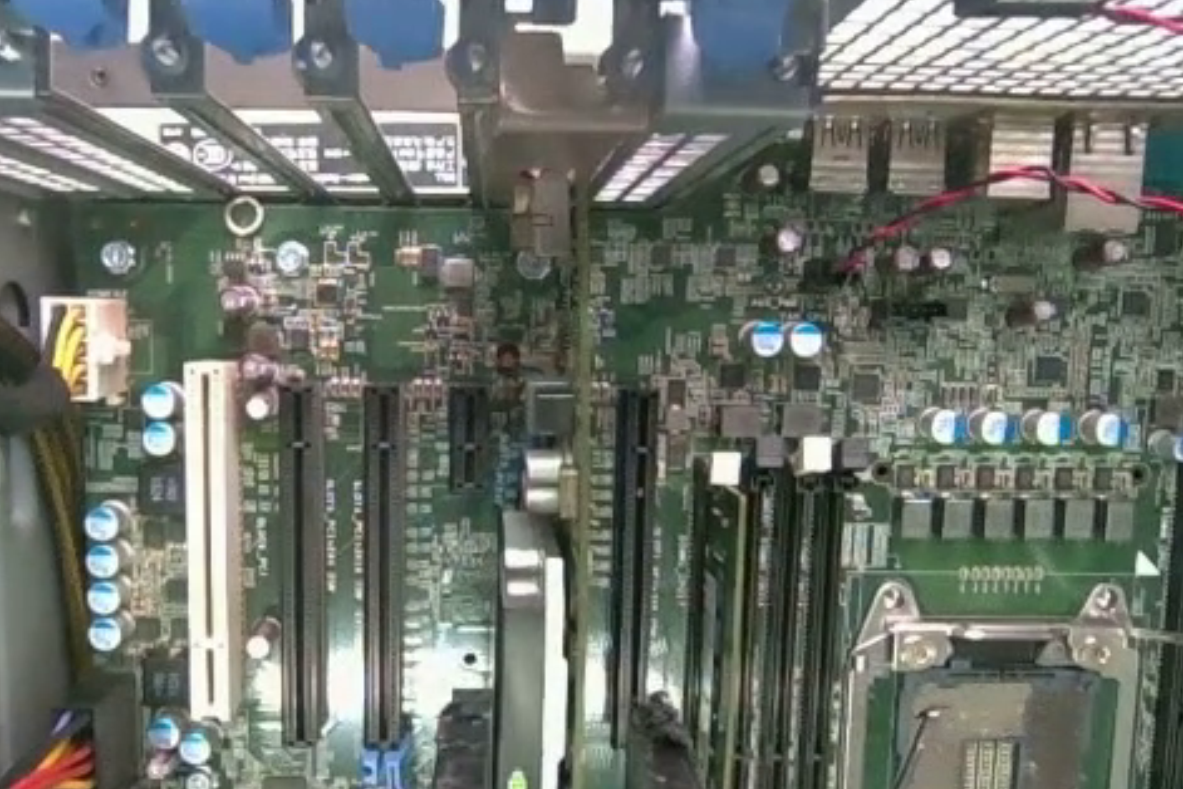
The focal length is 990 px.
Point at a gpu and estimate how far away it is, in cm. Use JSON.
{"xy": [533, 679], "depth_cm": 17.6}
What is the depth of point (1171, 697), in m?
0.25
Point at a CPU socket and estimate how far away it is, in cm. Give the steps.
Location: (1005, 742)
Opposite edges: (846, 724), (1136, 744)
Size in pixels = √((1136 − 846)² + (744 − 724)²) = 291 px
True size ≈ 7.7 cm
Distance from the camera = focal length × true size / size in pixels = 990 × 7.7 / 291 = 26.2 cm
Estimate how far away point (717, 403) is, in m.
0.24
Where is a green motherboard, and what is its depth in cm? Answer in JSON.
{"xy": [717, 325], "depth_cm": 24.1}
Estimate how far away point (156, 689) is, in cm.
24.4
